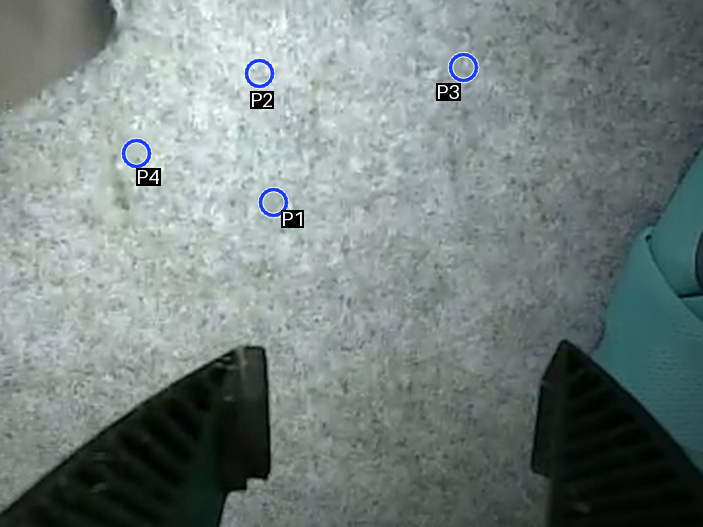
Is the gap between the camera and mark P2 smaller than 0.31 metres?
yes
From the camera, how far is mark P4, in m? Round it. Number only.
0.22
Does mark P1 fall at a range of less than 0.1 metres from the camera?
no
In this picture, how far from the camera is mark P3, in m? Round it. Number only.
0.21
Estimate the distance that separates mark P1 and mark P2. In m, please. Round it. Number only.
0.03
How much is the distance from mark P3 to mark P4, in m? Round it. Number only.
0.08
